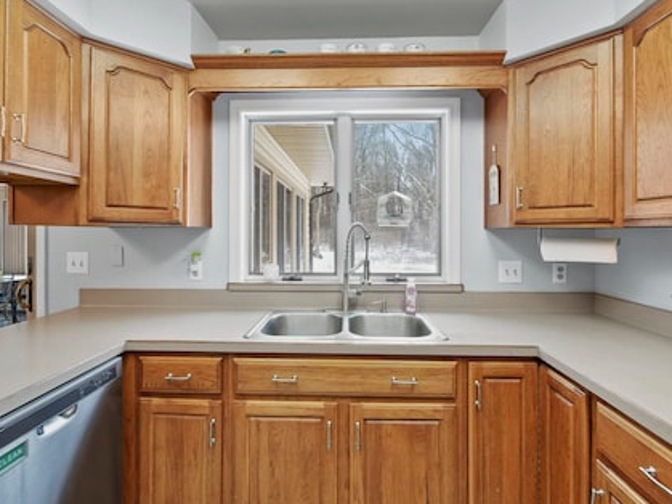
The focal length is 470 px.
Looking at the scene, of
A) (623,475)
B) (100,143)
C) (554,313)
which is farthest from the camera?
(554,313)

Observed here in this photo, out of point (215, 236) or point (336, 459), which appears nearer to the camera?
point (336, 459)

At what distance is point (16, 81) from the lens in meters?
1.56

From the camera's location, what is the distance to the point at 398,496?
5.80 ft

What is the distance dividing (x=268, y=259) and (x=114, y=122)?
1.04 m

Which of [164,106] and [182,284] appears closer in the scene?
[164,106]

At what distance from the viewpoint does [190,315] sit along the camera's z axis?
88.4 inches

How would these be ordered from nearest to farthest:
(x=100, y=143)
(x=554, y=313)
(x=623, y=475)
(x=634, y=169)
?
(x=623, y=475) < (x=634, y=169) < (x=100, y=143) < (x=554, y=313)

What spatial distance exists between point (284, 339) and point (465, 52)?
4.65 ft

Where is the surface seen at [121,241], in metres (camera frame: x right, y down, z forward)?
(-1.11, -0.06, 2.43)

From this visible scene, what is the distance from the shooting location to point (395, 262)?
252 cm

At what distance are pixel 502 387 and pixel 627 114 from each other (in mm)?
1083

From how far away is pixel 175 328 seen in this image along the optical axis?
1.96 metres

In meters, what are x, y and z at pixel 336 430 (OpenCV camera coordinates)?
(0.00, 0.66, 1.78)

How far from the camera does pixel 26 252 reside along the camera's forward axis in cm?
245

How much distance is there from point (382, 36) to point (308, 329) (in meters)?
1.53

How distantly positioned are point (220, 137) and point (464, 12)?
1.33m

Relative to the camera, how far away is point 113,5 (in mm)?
1886

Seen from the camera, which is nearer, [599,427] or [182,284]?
[599,427]

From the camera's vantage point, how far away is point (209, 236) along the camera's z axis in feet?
8.04

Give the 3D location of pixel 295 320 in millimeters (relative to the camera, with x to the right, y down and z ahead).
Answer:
(-197, 332, 2327)

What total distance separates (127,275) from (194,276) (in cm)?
35

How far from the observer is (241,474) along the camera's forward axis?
179 centimetres
